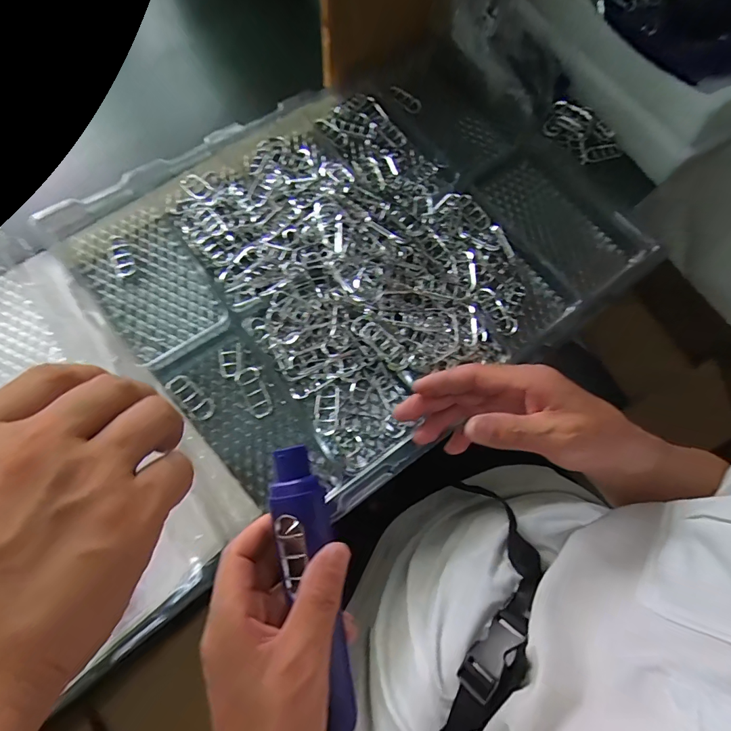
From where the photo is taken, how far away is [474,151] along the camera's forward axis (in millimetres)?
492

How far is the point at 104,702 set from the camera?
0.422 metres

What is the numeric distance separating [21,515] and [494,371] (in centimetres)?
26.2

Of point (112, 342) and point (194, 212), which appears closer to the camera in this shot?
point (112, 342)

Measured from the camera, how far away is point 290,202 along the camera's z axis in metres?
0.440

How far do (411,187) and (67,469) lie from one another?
436 millimetres

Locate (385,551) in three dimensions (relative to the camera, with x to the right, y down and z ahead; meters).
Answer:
(0.026, 0.241, 0.506)

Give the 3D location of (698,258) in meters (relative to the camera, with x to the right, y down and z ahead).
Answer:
(0.700, -0.226, 0.823)

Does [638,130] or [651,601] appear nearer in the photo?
[651,601]

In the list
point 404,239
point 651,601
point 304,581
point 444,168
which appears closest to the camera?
point 304,581

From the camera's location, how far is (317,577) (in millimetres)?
226

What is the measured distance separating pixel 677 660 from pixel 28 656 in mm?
308

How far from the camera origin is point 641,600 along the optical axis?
257 millimetres

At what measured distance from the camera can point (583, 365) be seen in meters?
0.864

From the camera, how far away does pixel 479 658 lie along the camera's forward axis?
0.295m

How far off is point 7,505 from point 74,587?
0.113 feet

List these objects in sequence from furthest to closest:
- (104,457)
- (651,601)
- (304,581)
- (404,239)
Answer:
1. (404,239)
2. (651,601)
3. (304,581)
4. (104,457)

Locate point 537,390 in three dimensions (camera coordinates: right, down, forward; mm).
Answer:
(120, 18, 272)

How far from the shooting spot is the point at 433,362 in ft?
1.268

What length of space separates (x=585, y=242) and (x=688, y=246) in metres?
0.513

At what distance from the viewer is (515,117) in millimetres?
487

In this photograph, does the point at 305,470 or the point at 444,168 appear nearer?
the point at 305,470
